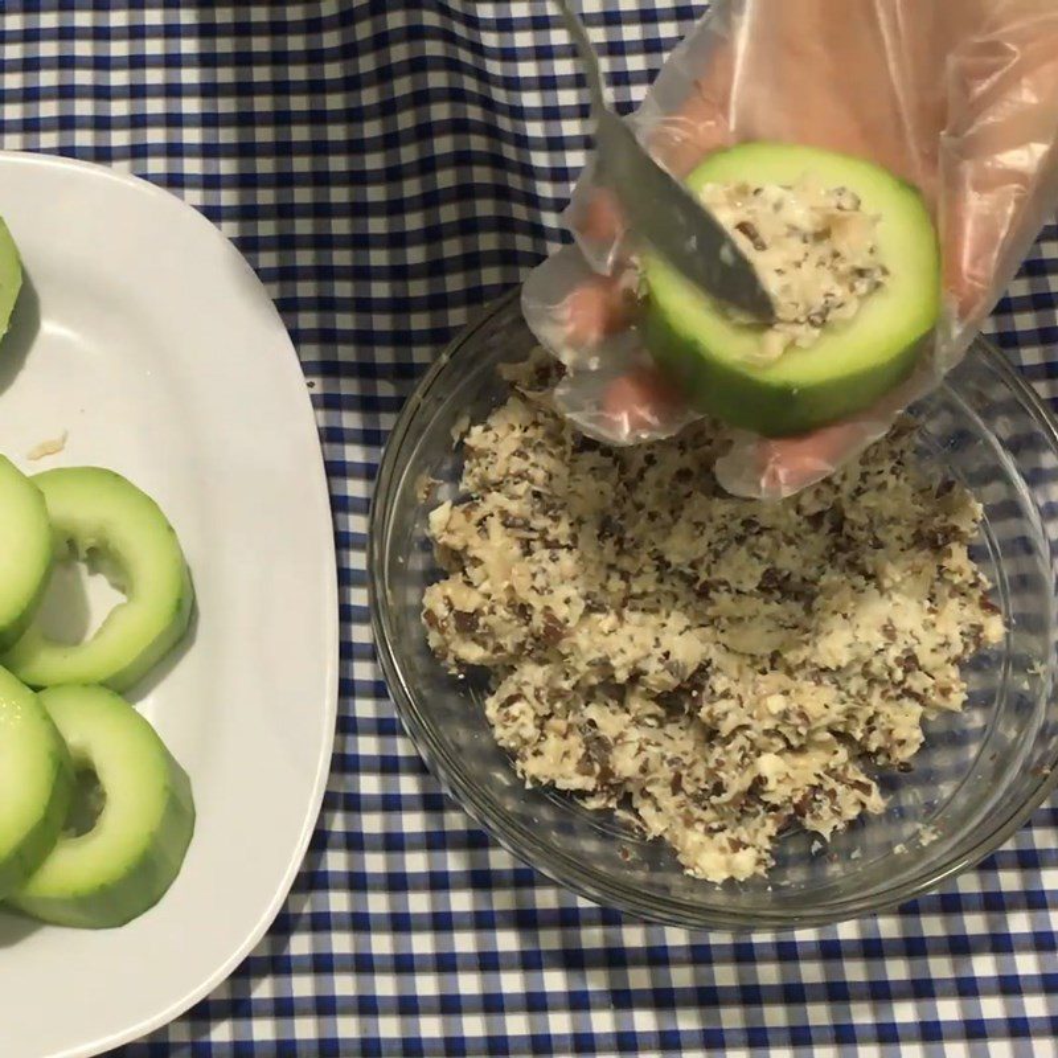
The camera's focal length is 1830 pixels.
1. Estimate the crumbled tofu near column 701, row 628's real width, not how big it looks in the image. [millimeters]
Close to 151 mm.
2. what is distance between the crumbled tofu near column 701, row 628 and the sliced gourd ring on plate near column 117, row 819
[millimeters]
Around 173 mm.
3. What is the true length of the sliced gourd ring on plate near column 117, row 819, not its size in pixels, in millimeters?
Approximately 65 mm.
